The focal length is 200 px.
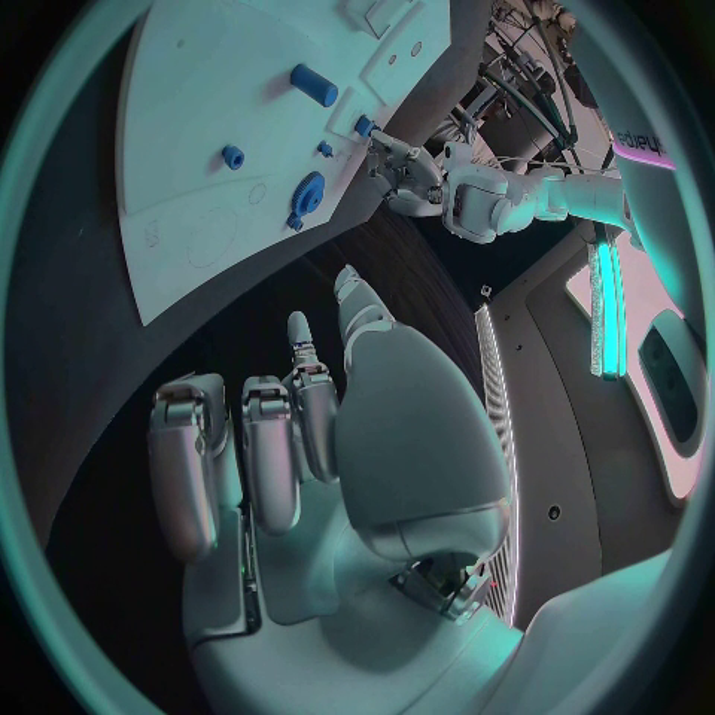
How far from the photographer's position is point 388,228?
1802mm

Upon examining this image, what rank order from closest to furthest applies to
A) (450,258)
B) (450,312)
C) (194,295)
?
(194,295) → (450,312) → (450,258)

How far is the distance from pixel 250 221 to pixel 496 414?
74.84 inches

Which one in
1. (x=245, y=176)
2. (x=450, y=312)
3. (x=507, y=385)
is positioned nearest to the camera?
(x=245, y=176)

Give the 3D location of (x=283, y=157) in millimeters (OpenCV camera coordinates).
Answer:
(-74, -173, 168)

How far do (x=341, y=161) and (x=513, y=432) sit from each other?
1721 millimetres

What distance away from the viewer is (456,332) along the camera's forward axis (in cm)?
184.0

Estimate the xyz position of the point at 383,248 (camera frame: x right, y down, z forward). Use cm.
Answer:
(26.1, -72.3, 155.9)

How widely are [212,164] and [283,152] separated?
3.63 inches

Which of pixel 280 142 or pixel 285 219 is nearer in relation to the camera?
pixel 280 142

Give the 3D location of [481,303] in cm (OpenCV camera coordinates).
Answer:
(191.4, -63.7, 256.0)

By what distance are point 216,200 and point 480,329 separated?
2871 millimetres

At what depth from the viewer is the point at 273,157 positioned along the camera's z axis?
0.156m

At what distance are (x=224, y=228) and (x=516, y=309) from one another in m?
2.816

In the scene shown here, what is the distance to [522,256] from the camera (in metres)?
2.139

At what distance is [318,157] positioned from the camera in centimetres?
21.6

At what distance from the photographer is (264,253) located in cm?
30.3

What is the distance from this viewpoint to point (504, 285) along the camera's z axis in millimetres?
2374

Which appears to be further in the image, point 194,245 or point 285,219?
point 285,219

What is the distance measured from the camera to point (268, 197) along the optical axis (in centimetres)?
20.0

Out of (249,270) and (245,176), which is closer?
(245,176)

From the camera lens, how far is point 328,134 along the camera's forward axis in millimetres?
194

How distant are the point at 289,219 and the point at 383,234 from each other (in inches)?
63.99
